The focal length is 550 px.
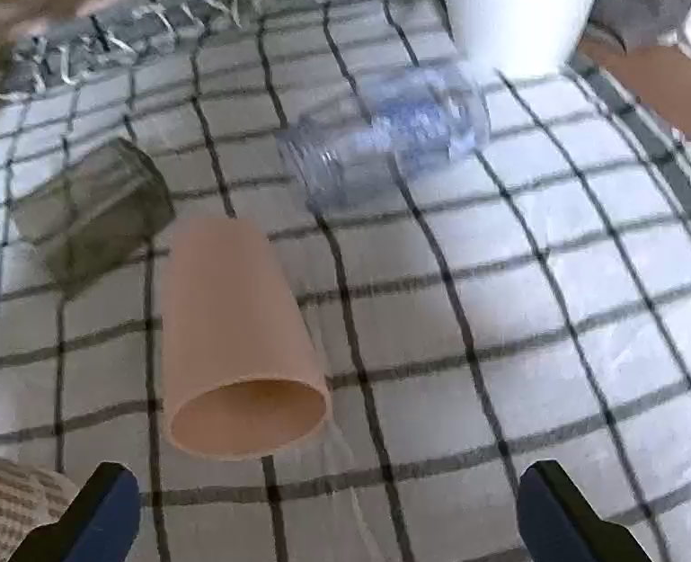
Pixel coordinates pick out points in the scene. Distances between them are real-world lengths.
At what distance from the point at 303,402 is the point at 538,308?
144 mm

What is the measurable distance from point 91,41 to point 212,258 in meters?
0.374

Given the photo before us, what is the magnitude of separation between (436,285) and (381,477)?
0.384 feet

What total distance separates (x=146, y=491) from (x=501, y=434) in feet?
0.607

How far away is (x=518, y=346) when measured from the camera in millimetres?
291

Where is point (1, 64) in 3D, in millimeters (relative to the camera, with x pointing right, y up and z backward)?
(-359, 236, -471)

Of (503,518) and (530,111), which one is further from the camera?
(530,111)

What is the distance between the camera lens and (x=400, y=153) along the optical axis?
0.317m

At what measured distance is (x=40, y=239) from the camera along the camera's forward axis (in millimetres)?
298

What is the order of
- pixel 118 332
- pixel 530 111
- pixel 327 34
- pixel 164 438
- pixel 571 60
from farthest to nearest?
1. pixel 327 34
2. pixel 571 60
3. pixel 530 111
4. pixel 118 332
5. pixel 164 438

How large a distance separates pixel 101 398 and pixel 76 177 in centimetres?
14.4

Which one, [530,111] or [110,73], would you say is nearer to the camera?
[530,111]

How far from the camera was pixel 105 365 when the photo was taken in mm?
304

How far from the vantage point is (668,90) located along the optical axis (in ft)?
1.407

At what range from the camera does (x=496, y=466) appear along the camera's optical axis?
25.4cm

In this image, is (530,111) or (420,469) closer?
(420,469)

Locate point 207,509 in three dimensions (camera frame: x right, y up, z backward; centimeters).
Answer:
(-6.9, -11.3, -25.3)

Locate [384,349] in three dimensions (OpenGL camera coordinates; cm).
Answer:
(2.1, -3.7, -29.8)

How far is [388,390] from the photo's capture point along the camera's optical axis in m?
0.283

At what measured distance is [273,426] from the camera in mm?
267

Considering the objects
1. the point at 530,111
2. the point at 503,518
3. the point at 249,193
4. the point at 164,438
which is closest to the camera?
the point at 503,518

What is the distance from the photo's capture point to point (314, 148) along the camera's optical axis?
1.020ft

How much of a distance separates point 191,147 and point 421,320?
22.7cm
